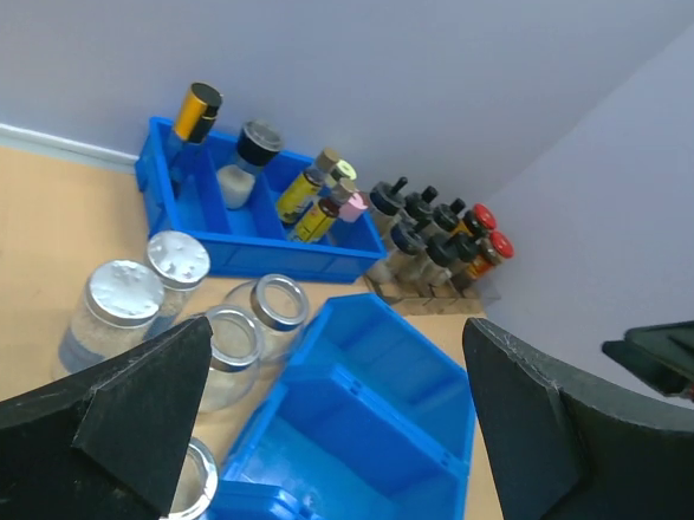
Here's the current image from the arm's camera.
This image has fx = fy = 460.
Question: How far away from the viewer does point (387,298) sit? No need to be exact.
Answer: 807 mm.

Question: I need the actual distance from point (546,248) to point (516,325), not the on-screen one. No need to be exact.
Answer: 170 mm.

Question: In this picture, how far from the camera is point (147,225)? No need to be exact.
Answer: 604 mm.

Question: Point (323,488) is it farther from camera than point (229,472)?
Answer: Yes.

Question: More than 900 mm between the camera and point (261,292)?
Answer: No.

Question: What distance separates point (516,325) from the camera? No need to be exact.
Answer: 955 mm.

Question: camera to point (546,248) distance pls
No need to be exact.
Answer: 929 mm.

